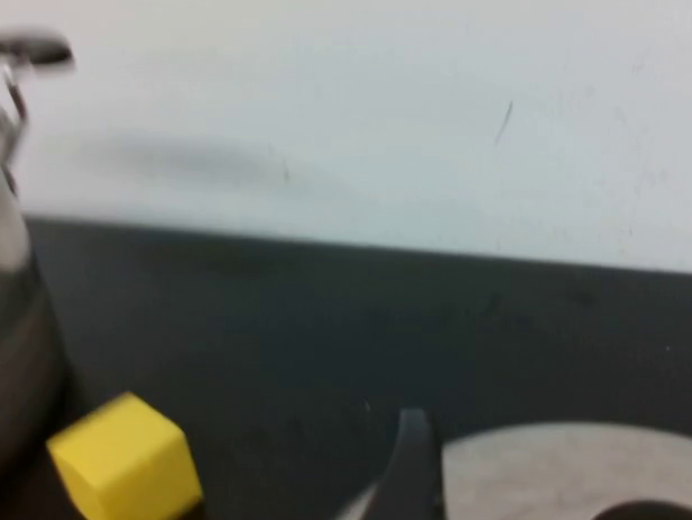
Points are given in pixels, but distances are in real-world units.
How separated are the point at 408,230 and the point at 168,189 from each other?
0.567 ft

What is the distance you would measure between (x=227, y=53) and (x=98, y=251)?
0.150m

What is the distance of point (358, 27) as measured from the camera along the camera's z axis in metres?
0.376

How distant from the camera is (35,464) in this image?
0.274m

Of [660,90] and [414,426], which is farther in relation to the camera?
[660,90]

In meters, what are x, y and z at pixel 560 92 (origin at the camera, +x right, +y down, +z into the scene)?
(0.113, -0.088, 0.361)

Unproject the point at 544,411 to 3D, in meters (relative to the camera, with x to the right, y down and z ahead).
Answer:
(0.090, 0.069, 0.309)

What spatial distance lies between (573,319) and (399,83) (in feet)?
0.533

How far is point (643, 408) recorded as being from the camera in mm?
309

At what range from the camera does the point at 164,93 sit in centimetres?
43.8

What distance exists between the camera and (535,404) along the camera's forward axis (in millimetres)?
314

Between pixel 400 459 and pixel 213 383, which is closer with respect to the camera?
pixel 400 459

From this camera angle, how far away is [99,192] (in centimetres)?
49.6

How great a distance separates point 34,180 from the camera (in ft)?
1.674

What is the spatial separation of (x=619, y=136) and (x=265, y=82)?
8.04 inches

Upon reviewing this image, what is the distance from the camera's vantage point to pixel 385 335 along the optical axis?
1.186ft

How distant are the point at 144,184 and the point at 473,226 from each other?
0.764 feet

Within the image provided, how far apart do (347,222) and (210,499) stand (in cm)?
21.8

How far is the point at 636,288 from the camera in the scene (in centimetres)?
38.9

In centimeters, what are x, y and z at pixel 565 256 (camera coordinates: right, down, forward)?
(13.1, -0.2, 40.6)
